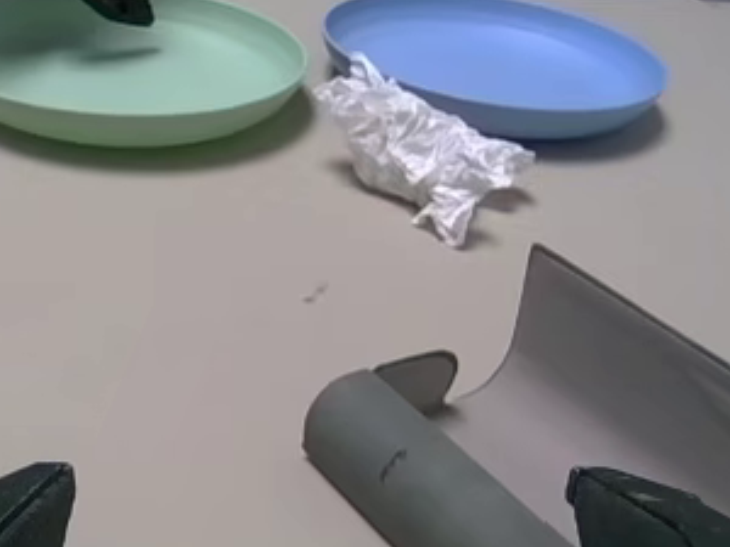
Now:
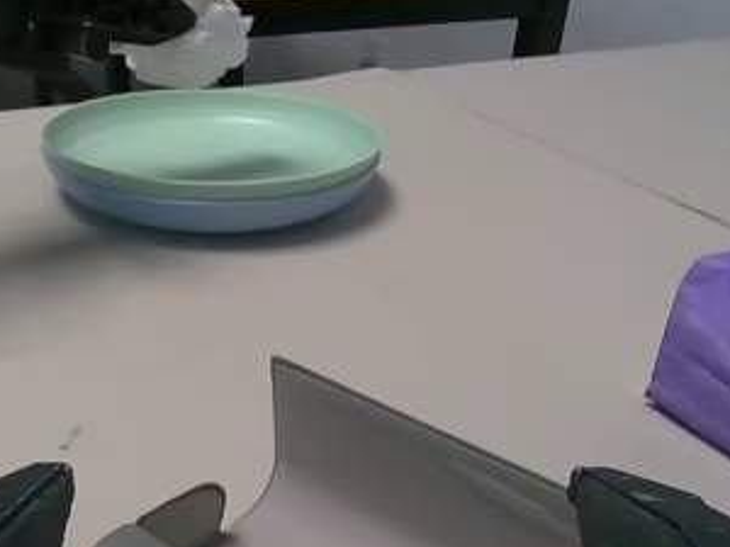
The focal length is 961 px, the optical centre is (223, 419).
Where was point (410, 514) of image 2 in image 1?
[636, 421]
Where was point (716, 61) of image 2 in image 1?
out of view
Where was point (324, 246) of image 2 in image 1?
[592, 165]
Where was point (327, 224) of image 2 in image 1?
[598, 144]
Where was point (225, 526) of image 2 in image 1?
[449, 398]
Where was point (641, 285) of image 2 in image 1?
out of view
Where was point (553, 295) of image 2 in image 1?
out of view
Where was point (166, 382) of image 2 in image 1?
[412, 263]
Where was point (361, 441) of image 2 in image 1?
[603, 341]
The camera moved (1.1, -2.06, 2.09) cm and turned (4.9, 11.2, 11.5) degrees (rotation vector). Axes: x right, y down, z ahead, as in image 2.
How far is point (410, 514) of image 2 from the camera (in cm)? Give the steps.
Match in image 1: (636, 421)
Lens distortion: small
With the camera's turn undone = (636, 421) rotated by (-4.9, -11.2, -11.5) degrees = (430, 441)
Parallax in y = 441 - 514 = -73 px
Pixels from centre = 441 - 419 = 22 px
Depth = (focal length * move down - pixels from centre * move ahead) / parallax = (961 * (-2.06) - 22 * 2.09) / (-73) = (-1979.66 - 45.98) / (-73) = -2025.64 / (-73) = 27.7 cm
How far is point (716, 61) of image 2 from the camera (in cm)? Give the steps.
Match in image 1: out of view, so can't triangulate
Depth by eye: about 87.1 cm
